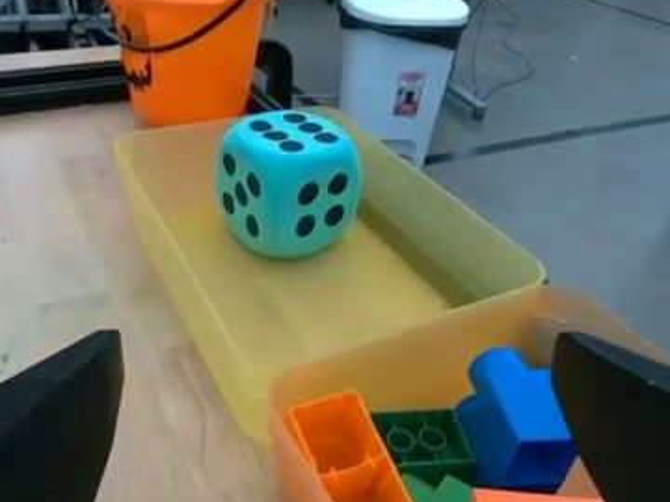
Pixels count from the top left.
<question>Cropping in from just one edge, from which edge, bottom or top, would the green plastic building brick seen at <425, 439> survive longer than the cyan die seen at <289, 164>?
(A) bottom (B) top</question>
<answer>B</answer>
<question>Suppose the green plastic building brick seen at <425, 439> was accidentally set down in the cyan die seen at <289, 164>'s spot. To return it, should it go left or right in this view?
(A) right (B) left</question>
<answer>A</answer>
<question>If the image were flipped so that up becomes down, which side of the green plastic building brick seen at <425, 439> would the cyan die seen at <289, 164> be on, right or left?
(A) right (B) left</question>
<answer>B</answer>
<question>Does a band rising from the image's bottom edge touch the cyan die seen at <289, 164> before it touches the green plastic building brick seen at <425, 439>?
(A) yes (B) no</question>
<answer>B</answer>
